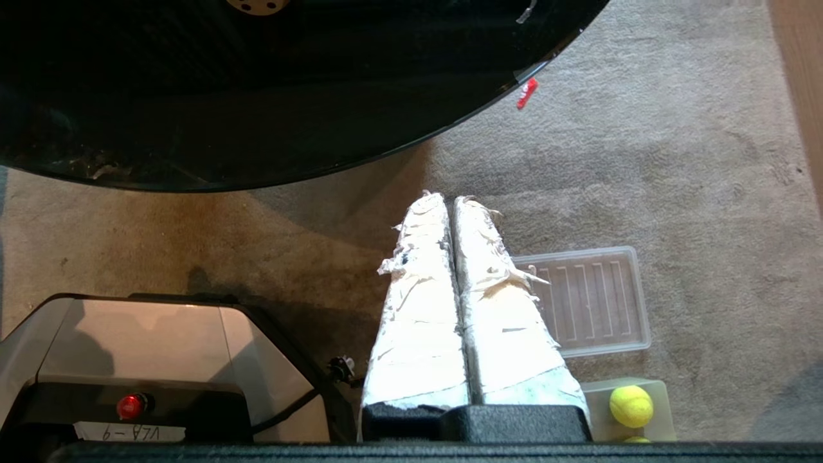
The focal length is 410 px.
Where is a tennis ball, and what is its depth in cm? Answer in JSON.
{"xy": [631, 406], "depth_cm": 65.5}
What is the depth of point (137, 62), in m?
0.341
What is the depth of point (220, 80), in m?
0.340
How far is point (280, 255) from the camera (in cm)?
74.2
